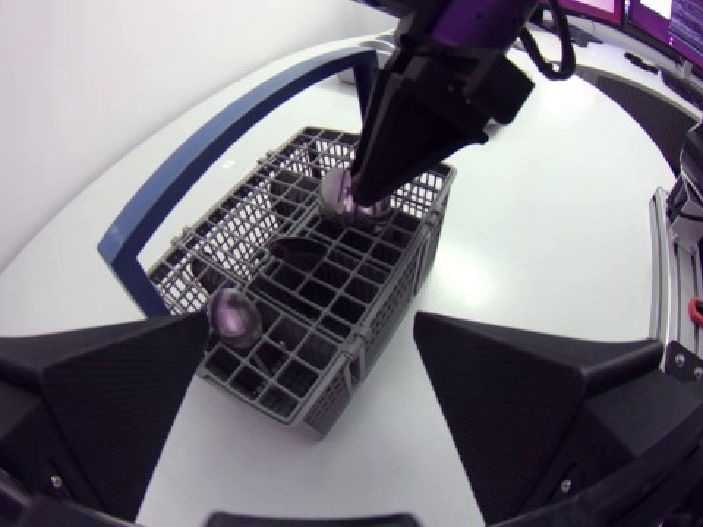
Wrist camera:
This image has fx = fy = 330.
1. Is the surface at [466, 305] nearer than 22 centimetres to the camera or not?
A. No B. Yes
A
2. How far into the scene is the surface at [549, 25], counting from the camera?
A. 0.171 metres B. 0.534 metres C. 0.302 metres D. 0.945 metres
D
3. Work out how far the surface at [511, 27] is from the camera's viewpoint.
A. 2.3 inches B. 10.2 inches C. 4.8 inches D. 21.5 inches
C
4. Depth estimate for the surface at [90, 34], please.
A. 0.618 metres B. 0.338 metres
B
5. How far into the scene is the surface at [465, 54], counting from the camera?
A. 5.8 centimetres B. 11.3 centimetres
B
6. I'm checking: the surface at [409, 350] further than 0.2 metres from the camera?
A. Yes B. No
A
